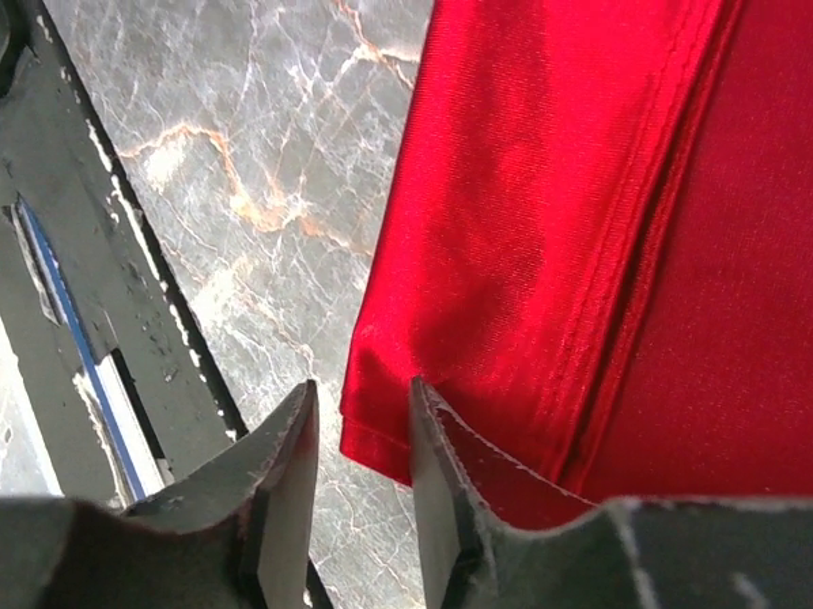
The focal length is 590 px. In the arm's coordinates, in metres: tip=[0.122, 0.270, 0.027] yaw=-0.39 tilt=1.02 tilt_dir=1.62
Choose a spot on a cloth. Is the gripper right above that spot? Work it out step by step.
Cloth: at (658, 292)
Going straight down, the gripper lands at: (388, 390)
Gap right in the picture ~ 0.066 m
Gap up in the picture ~ 0.025 m
Picture right, in the arm's axes = (cos(yaw), sin(yaw)) = (cos(-0.39), sin(-0.39)) = (0.925, -0.380)
Picture up, in the arm's axes = (-sin(yaw), cos(yaw)) = (0.380, 0.925)
Move = gap right * picture right + gap up * picture up = 0.066 * (0.925, -0.380) + 0.025 * (0.380, 0.925) = (0.071, -0.002) m
New position = tip + move = (0.122, 0.270) + (0.071, -0.002) = (0.193, 0.268) m
Distance to move = sqrt(0.071**2 + (-0.002)**2) = 0.071 m
Lined up (within 0.02 m)? 0.071 >= 0.02, so no
